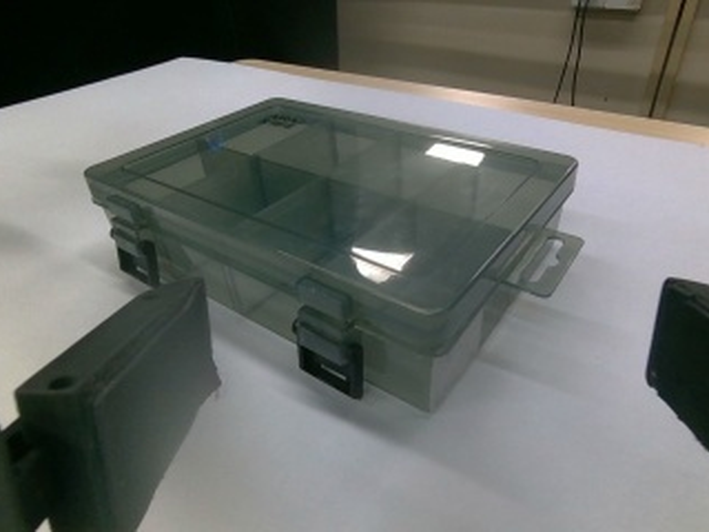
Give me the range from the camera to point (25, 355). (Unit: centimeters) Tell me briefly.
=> The depth at point (25, 355) is 20.4 cm.
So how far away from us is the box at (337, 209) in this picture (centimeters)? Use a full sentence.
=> The box at (337, 209) appears at a camera distance of 20.4 cm.
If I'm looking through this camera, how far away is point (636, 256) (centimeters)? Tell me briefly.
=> The z-distance from the camera to point (636, 256) is 23.1 cm.
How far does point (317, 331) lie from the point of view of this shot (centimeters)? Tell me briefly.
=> Looking through the camera, point (317, 331) is about 16.2 cm away.
